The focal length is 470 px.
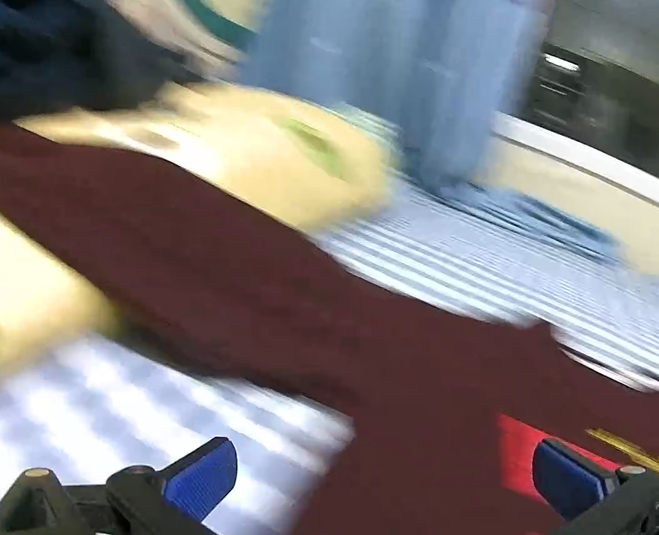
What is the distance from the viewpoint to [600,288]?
0.871m

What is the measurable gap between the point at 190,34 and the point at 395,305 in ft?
4.045

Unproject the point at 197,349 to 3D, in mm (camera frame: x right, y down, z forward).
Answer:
(-95, 56, 320)

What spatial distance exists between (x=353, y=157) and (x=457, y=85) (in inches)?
22.94

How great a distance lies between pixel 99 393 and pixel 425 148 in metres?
1.181

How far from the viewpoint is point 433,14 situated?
1219mm

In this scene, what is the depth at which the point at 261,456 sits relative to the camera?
0.263m

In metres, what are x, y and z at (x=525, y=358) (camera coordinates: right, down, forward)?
(0.201, 0.090, 0.439)

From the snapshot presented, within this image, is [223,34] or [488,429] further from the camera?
[223,34]

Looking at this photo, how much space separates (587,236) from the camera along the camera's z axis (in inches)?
47.11

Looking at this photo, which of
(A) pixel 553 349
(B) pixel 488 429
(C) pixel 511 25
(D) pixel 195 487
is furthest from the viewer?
(C) pixel 511 25

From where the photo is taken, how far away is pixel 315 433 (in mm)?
294

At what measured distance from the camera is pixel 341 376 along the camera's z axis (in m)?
0.326

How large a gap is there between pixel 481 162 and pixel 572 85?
1.541 ft

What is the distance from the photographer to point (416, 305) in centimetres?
49.5

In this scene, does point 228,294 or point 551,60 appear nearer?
point 228,294

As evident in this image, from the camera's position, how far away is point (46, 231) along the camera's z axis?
314 mm

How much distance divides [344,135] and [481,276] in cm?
34.3

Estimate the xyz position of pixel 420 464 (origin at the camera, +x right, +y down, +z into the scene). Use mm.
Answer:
(54, 120, 260)

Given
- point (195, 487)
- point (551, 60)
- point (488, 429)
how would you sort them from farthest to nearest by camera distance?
point (551, 60) → point (488, 429) → point (195, 487)

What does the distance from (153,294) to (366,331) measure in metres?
0.183

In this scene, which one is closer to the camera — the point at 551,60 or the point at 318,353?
the point at 318,353

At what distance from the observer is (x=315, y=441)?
0.287 meters
